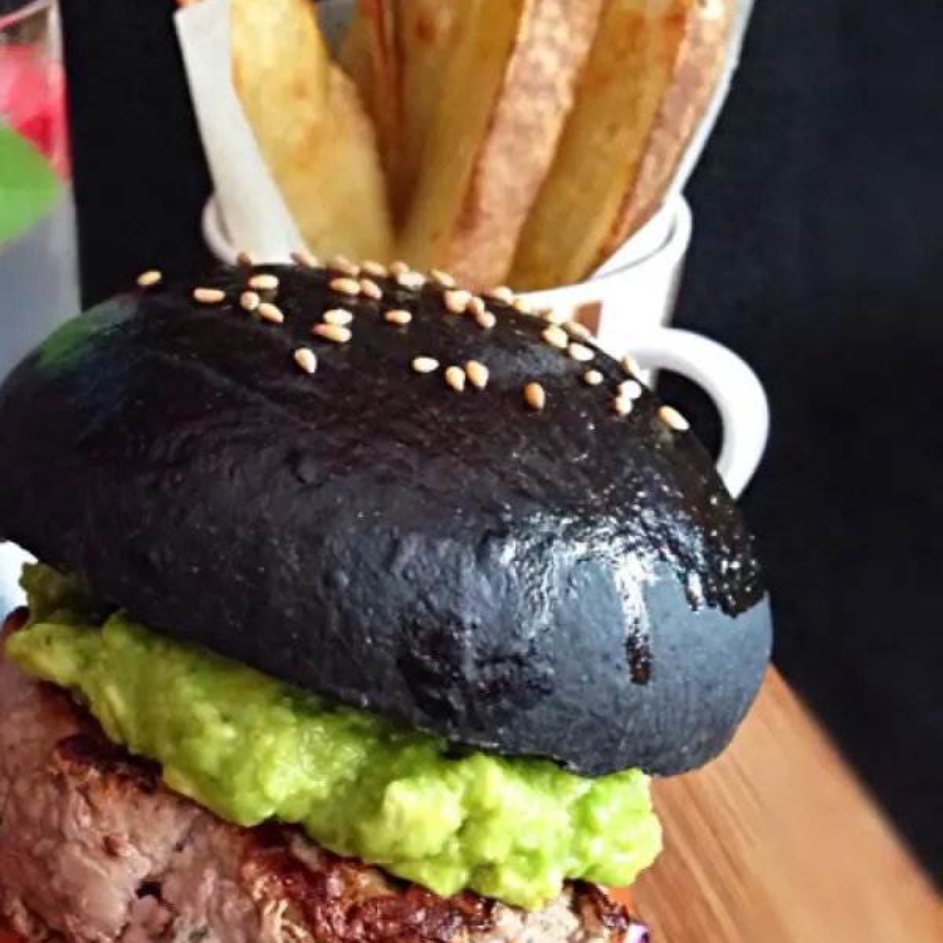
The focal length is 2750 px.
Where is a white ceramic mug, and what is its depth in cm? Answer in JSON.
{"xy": [640, 326], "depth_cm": 45.2}
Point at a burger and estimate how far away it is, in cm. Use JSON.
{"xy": [322, 807], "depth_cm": 31.6}
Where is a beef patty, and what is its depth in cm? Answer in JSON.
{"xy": [245, 901], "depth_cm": 31.7}
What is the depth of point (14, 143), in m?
0.405
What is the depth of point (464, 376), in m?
0.323
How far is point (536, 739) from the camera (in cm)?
31.0
